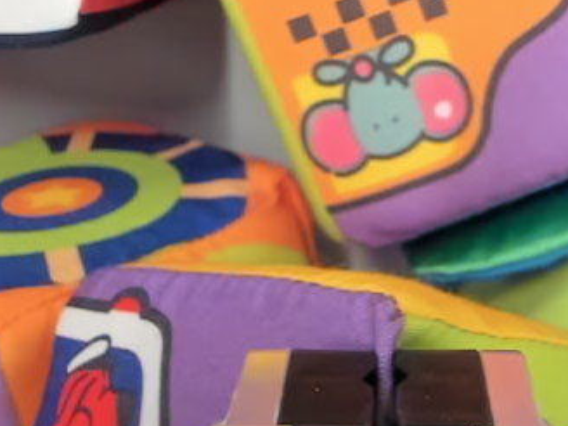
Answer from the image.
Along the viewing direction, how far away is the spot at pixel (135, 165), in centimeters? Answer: 19.4 centimeters.
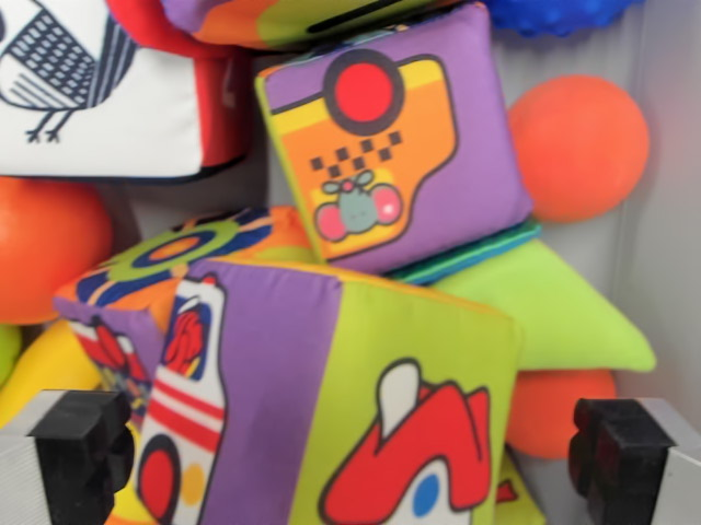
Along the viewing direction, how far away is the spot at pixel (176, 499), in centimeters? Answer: 14.1 centimeters.
